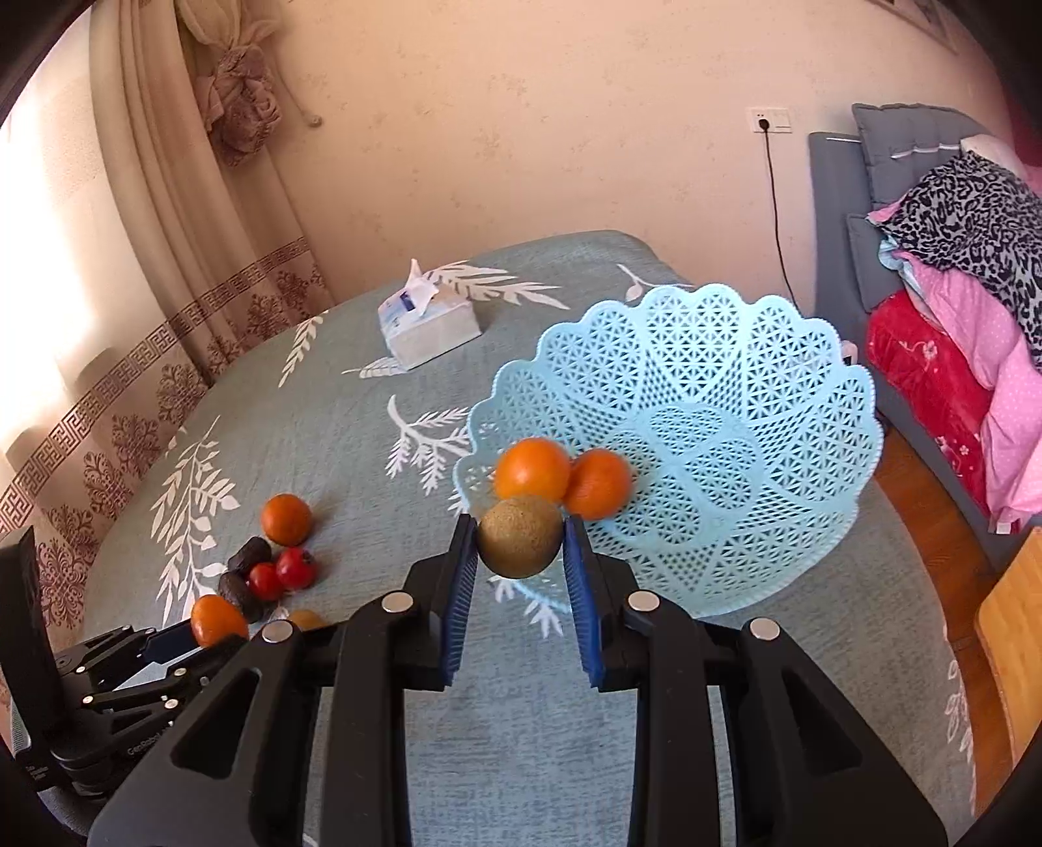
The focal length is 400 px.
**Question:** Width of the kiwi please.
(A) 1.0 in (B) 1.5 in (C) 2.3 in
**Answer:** A

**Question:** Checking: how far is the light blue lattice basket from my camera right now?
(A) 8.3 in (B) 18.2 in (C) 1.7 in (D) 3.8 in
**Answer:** A

